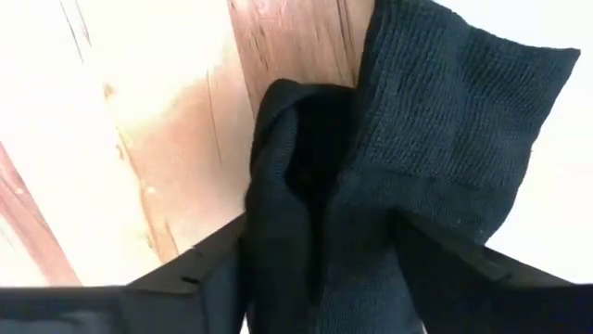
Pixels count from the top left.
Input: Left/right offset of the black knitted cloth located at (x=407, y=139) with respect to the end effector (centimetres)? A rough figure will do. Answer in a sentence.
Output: Laterally, the black knitted cloth located at (x=407, y=139) lies away from the gripper tips by 2 centimetres to the right.
